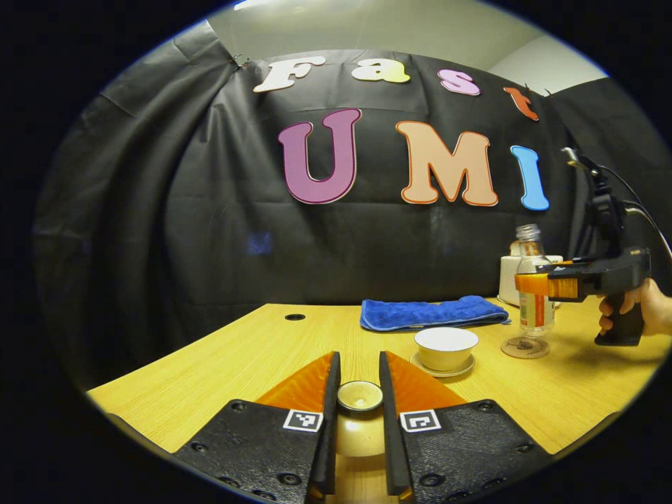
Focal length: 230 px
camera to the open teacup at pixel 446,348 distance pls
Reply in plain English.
The camera is 22.0 centimeters from the open teacup at pixel 446,348.
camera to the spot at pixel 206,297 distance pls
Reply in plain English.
The camera is 58.8 centimeters from the spot at pixel 206,297.
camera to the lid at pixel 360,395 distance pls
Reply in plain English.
The camera is 9.8 centimeters from the lid at pixel 360,395.
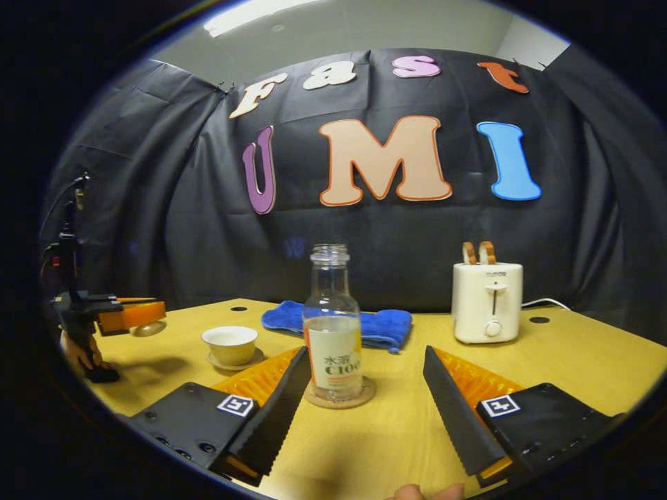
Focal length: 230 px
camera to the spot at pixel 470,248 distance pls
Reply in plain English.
The camera is 39.8 centimeters from the spot at pixel 470,248.
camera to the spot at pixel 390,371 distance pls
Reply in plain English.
The camera is 27.4 centimeters from the spot at pixel 390,371.
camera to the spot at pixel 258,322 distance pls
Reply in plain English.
The camera is 54.9 centimeters from the spot at pixel 258,322.
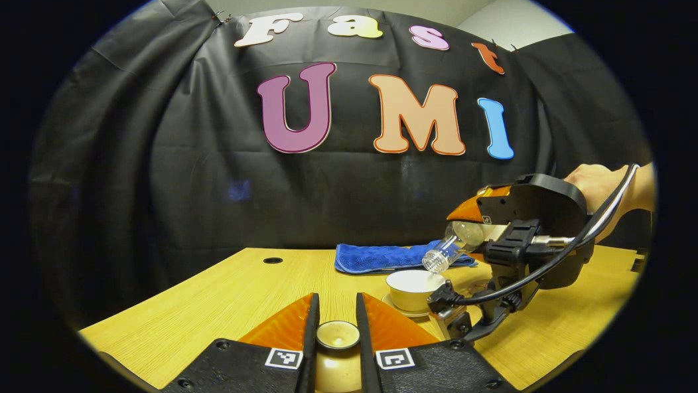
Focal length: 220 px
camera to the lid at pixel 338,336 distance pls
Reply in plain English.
The camera is 9.5 centimeters from the lid at pixel 338,336.
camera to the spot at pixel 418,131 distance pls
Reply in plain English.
The camera is 61.3 centimeters from the spot at pixel 418,131.
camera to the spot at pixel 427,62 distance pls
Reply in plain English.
The camera is 62.5 centimeters from the spot at pixel 427,62.
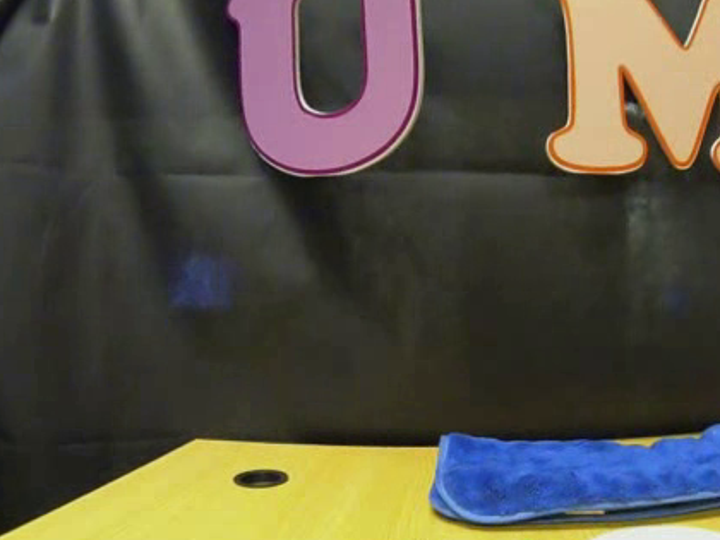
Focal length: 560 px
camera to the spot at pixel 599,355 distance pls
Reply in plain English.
The camera is 54.8 centimeters from the spot at pixel 599,355.
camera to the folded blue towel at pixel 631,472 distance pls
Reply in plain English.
The camera is 34.3 centimeters from the folded blue towel at pixel 631,472.
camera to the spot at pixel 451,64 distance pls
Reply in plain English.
The camera is 55.7 centimeters from the spot at pixel 451,64.
